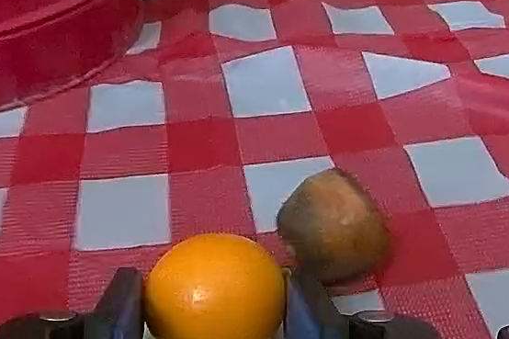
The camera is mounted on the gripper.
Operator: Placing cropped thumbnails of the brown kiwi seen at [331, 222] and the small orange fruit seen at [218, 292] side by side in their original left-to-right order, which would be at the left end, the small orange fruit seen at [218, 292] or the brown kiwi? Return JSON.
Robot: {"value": "the small orange fruit"}
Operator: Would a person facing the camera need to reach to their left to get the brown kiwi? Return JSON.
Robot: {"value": "yes"}
